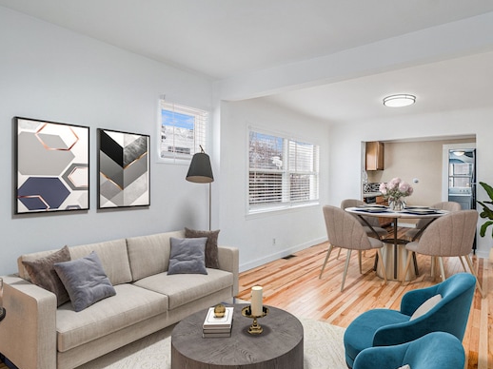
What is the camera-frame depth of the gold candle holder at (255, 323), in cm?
216.8
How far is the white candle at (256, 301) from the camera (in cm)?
212.3
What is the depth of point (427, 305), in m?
1.890
